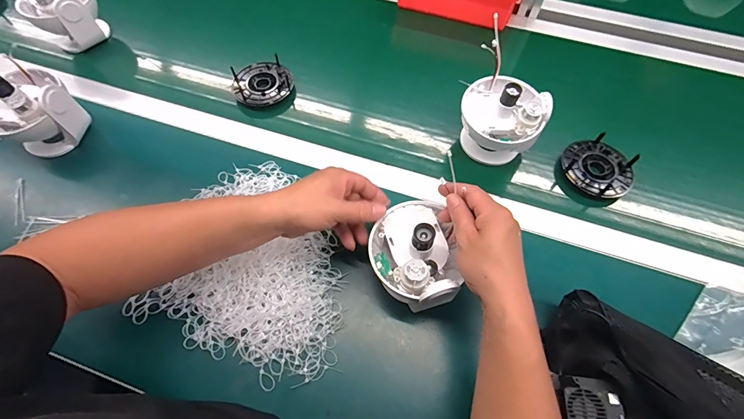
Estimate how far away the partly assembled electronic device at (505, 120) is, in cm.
54.5
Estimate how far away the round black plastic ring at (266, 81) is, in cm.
63.8
